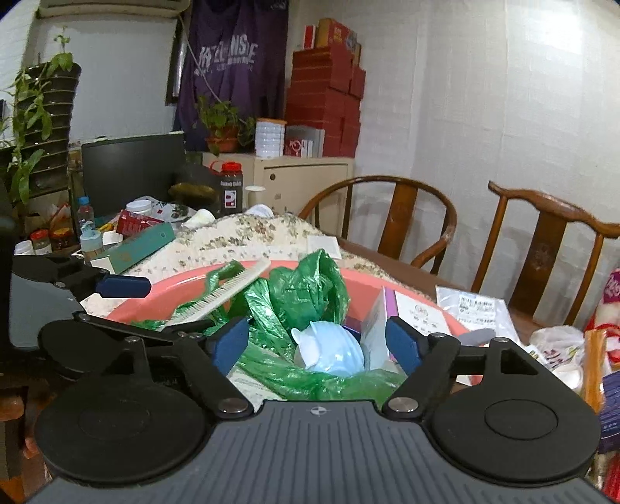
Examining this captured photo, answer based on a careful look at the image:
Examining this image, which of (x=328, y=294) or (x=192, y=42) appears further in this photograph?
(x=192, y=42)

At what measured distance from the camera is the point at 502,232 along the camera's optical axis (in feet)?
3.814

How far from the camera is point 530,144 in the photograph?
96.9 cm

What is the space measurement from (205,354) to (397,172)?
5.078 feet

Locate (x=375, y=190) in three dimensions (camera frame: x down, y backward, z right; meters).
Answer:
(-0.323, -1.555, 0.302)

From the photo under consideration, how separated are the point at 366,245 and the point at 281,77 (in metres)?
1.208

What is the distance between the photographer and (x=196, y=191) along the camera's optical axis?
3.309 ft

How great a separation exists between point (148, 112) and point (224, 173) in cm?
101.7

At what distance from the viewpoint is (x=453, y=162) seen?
126.3cm

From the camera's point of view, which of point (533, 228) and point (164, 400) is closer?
point (164, 400)

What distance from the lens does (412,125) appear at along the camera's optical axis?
136.4cm

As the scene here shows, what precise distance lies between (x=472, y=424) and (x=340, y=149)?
153.2 cm

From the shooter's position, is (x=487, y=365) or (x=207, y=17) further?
(x=207, y=17)

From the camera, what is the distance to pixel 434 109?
125.4cm

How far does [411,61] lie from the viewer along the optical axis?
124.4cm

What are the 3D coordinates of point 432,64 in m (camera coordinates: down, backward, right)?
(-0.941, -1.177, 0.573)

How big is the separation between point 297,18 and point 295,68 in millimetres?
700

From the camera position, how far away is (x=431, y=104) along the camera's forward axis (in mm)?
1255

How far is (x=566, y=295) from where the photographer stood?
1.001 m

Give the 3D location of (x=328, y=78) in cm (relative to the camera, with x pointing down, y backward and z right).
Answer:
(-81.8, -122.0, 3.8)

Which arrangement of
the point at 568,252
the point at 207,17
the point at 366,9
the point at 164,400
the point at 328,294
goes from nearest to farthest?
the point at 164,400 < the point at 328,294 < the point at 568,252 < the point at 207,17 < the point at 366,9

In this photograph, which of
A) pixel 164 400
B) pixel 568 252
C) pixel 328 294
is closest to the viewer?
pixel 164 400

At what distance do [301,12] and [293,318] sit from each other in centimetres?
214.3
